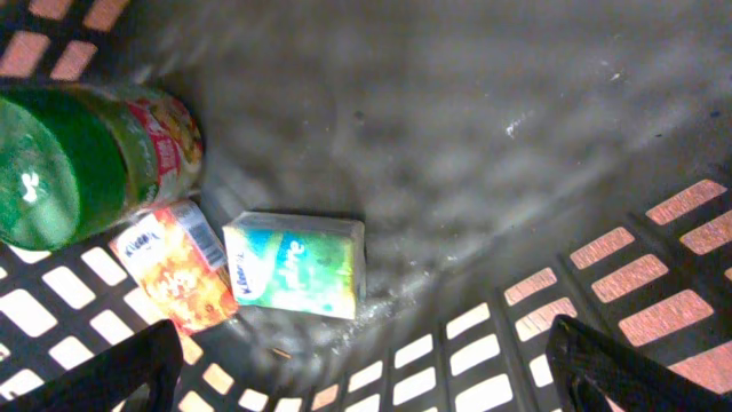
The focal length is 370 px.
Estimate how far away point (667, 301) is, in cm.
13.1
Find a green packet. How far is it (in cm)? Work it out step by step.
Location: (295, 253)
Edges: (228, 256), (362, 271)
Apparent size = √((362 - 228)² + (271 - 256)²) = 135 px
Physical size ≈ 7.4 cm
Distance = focal length × physical size / apparent size = 370 × 7.4 / 135 = 20.3 cm
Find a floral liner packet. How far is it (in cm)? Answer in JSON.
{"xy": [168, 250], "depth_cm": 21.5}
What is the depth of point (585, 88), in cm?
17.0
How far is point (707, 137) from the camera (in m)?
0.161
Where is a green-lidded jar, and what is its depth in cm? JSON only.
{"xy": [103, 149], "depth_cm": 15.1}
